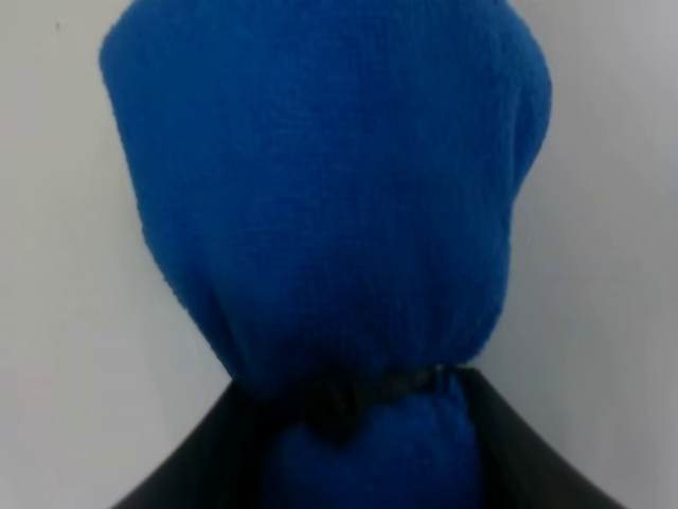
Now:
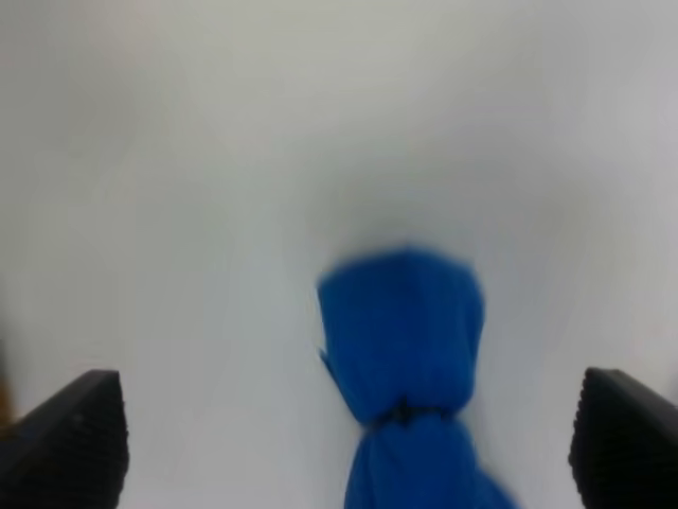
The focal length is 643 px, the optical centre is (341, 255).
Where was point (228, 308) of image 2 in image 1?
[53, 108]
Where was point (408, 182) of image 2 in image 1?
out of view
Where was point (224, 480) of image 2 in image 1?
[53, 414]
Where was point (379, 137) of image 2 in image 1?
out of view
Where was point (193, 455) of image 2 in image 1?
[1, 369]
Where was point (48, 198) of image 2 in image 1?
out of view
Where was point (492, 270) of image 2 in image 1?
[554, 29]
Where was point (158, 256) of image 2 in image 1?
out of view
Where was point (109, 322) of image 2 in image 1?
out of view
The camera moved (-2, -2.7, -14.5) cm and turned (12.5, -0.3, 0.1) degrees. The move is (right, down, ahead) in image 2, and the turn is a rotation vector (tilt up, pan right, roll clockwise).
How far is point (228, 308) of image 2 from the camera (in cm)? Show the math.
In image 1: (53, 108)
Lens distortion: small
Corrected for the turn = (53, 108) rotated by (-12.5, 0.3, -0.1) degrees = (64, 251)
Parallax in x = 64 − 228 = -164 px
Pixels from centre = 64 − 341 = -277 px
Depth = (focal length × move right − pixels from centre × move ahead) / parallax = (643 × (-2) − (-277) × (-14.5)) / (-164) = (-1286 − 4016.5) / (-164) = -5302.5 / (-164) = 32.3 cm
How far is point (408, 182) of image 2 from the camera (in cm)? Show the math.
In image 1: out of view, so can't triangulate
Depth ≈ 32.6 cm
